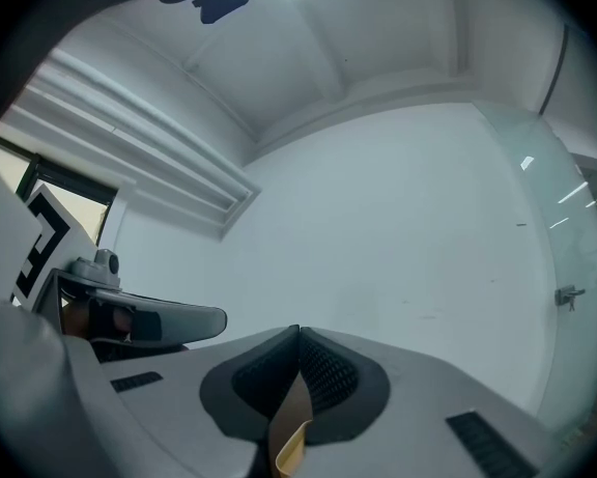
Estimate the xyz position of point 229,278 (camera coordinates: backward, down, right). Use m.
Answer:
(-1.376, 0.363, -0.644)

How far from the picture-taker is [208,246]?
5.001 feet

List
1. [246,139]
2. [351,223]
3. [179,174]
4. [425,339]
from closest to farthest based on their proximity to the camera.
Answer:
[425,339] < [351,223] < [179,174] < [246,139]

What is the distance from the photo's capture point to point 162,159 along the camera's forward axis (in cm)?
104.4

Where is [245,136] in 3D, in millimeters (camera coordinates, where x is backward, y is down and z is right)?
(-2203, -1624, -828)

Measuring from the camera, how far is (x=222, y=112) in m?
1.871

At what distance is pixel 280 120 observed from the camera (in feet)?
7.268

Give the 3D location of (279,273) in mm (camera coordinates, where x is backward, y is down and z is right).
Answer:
(-1124, 249, -140)

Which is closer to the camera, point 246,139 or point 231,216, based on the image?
point 231,216

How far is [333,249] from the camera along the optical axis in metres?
0.987

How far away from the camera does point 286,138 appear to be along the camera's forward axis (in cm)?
196.9

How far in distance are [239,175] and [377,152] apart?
1.157 metres

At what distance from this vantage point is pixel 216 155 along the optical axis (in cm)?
110.3

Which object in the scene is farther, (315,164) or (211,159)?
(315,164)

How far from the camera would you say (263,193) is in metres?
1.516

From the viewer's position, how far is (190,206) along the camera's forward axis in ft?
4.639

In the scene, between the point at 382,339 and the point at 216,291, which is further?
the point at 216,291

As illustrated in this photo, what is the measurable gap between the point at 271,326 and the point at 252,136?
2673mm

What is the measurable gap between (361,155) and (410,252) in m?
0.824

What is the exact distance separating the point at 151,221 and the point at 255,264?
3.282 feet

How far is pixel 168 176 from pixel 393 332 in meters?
2.100

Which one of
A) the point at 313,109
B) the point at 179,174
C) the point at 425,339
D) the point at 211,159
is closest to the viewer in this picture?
the point at 425,339

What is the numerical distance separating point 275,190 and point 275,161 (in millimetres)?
424
